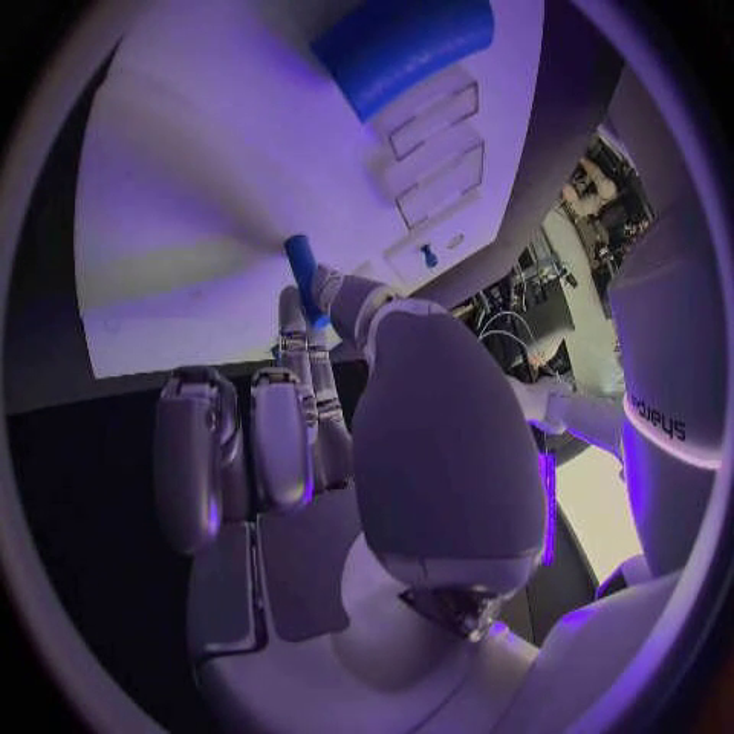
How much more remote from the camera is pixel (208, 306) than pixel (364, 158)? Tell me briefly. Roughly 4.1cm.
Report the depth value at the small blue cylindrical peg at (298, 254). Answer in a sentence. It's roughly 11.7cm from the lens.
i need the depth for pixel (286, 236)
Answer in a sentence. The depth is 12.1cm.
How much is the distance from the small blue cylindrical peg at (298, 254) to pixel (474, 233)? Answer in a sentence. That's roughly 23.7cm.
